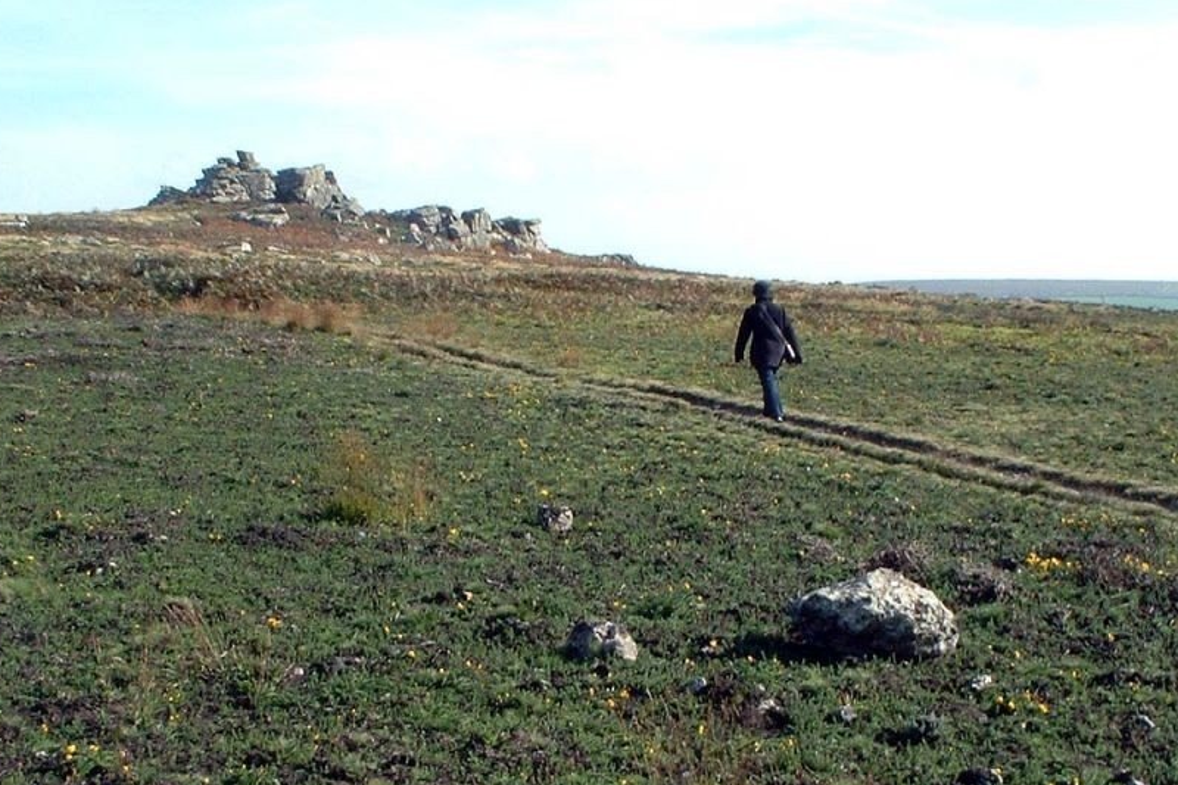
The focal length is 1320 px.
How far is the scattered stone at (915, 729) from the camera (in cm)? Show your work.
Opposite edges: (885, 736), (944, 725)
True span ≈ 41.4 cm
Apparent span = √((944 - 885)² + (736 - 725)²) = 60 px
Distance from the camera = focal length · true span / apparent span = 1320 · 41.4 / 60 = 910.8 cm
